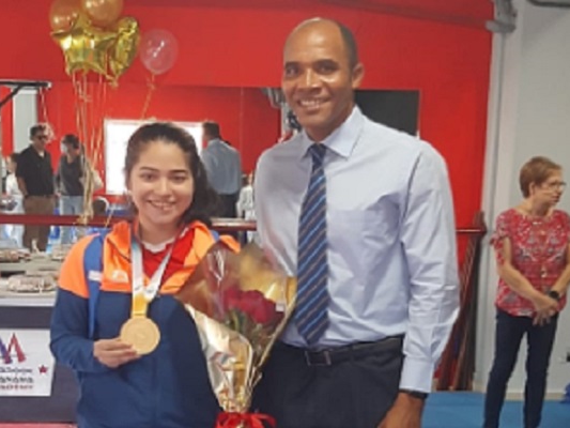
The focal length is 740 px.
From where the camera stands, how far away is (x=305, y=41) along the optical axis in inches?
62.5

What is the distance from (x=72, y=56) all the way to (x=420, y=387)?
10.4ft

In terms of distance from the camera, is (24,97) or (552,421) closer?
(552,421)

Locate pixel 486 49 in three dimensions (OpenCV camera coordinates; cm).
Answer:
(132, -108, 485)

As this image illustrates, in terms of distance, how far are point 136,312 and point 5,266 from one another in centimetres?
264

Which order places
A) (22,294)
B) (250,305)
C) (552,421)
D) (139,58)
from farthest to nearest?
(139,58), (552,421), (22,294), (250,305)

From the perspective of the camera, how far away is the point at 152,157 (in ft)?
5.50

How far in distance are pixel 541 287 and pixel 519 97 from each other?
4.35 feet

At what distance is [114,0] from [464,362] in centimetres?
305

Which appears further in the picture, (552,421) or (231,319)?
(552,421)

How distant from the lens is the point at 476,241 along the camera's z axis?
4.72 meters

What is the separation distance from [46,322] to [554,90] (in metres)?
3.08

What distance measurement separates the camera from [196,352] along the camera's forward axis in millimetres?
1658

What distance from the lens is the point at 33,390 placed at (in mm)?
3444

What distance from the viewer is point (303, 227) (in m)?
1.66

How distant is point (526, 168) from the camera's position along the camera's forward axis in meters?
3.54

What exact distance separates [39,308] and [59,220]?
2.00 feet

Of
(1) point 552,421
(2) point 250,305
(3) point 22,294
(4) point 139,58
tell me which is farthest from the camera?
(4) point 139,58

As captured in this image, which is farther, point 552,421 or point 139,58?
point 139,58

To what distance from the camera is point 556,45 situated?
4298mm

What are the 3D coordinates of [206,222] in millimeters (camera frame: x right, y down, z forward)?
(-189, 19, 1786)

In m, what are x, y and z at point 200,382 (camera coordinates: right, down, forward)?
(-0.19, 0.38, 1.67)

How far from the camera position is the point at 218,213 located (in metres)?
2.08
